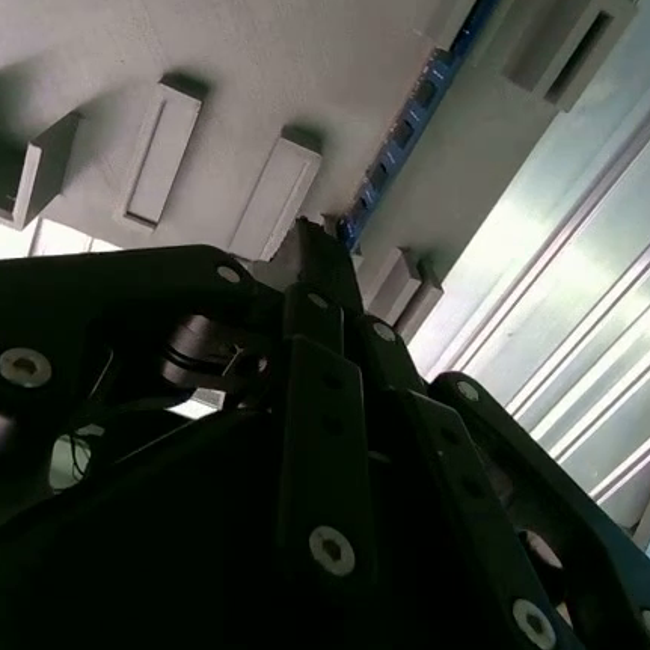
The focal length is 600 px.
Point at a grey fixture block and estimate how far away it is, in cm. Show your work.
Location: (172, 113)
Edge pixels: (136, 148), (180, 164)
Size in pixels = sqrt((180 - 136)^2 + (164 - 148)^2) = 47 px
Physical size: about 1.7 cm
Depth = focal length * physical size / size in pixels = 600 * 1.7 / 47 = 21.7 cm
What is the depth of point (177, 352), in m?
0.109
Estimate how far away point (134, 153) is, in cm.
21.7
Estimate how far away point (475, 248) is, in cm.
25.1
